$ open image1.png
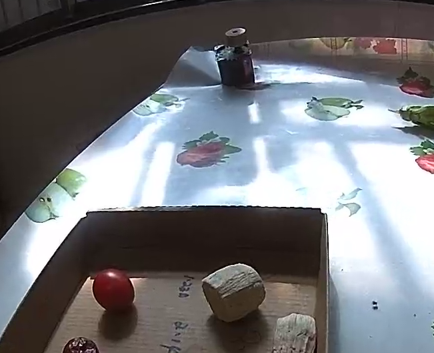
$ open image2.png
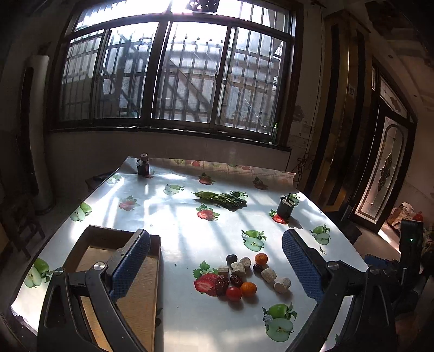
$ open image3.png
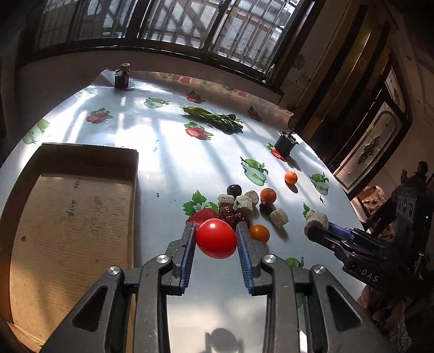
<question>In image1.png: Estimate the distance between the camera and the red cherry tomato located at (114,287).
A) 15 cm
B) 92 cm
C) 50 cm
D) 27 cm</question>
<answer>D</answer>
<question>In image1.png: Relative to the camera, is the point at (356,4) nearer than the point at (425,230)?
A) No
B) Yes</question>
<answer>A</answer>
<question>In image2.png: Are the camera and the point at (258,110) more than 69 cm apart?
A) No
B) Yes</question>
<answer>B</answer>
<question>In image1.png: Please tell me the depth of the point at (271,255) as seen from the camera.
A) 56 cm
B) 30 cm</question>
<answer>B</answer>
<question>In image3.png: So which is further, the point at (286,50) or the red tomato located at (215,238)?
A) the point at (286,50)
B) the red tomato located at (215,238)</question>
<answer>A</answer>
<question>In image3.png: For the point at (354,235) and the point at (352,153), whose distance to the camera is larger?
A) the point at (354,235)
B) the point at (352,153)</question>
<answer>B</answer>
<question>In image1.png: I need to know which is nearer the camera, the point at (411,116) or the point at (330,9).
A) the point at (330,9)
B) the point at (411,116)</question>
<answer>B</answer>
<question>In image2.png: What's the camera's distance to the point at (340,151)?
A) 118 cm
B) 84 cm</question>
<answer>A</answer>
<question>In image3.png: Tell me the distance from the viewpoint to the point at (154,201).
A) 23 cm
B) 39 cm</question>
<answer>A</answer>
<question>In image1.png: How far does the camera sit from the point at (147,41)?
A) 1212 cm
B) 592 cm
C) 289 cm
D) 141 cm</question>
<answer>D</answer>
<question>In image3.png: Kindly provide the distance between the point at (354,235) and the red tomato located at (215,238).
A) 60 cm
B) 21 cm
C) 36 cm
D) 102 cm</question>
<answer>B</answer>
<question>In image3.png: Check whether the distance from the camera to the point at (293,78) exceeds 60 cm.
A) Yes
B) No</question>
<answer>A</answer>
